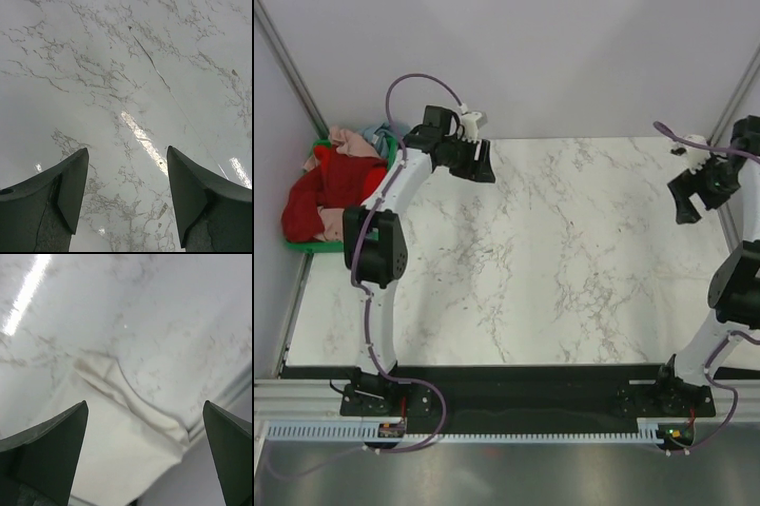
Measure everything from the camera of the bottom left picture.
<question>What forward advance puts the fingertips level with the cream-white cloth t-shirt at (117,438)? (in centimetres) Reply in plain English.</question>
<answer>That'd be 8.0 centimetres.</answer>
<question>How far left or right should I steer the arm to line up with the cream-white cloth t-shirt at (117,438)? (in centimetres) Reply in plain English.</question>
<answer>Should be 5.2 centimetres to the left.</answer>
